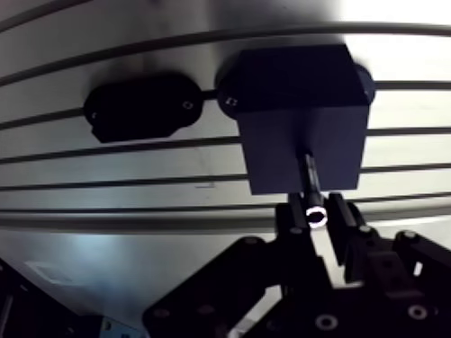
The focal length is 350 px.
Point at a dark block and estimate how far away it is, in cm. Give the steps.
Location: (294, 96)
Edge pixels: (238, 122), (367, 115)
Size in pixels = √((367 - 238)² + (122 - 115)²) = 129 px
Physical size ≈ 7.3 cm
Depth = focal length × physical size / size in pixels = 350 × 7.3 / 129 = 19.8 cm
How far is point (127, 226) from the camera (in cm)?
40.5
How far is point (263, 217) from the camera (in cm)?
39.0
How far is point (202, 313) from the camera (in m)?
0.095
